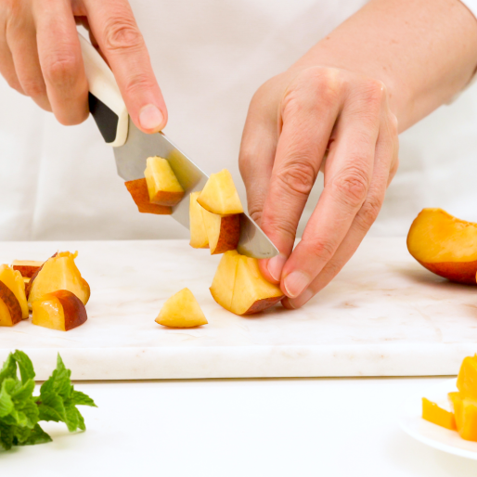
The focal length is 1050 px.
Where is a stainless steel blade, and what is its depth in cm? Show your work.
Location: (186, 179)
Opposite edges: (127, 140), (274, 255)
Apparent span = √((274 - 127)² + (255 - 140)²) = 187 px
Physical span ≈ 8.9 cm
Depth = focal length × physical span / apparent span = 1050 × 8.9 / 187 = 50.0 cm
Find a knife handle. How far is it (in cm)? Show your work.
Location: (104, 96)
Opposite edges: (78, 31), (120, 146)
Apparent span = √((120 - 78)² + (146 - 31)²) = 122 px
Physical span ≈ 5.9 cm
Depth = focal length × physical span / apparent span = 1050 × 5.9 / 122 = 50.8 cm
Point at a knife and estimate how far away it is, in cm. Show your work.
Location: (152, 146)
Opposite edges: (78, 31), (258, 257)
Apparent span = √((258 - 78)² + (257 - 31)²) = 289 px
Physical span ≈ 13.9 cm
Depth = focal length × physical span / apparent span = 1050 × 13.9 / 289 = 50.5 cm
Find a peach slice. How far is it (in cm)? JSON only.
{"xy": [452, 244], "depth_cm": 51.3}
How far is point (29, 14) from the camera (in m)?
0.494
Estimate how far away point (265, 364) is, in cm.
43.8
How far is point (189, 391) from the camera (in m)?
0.427
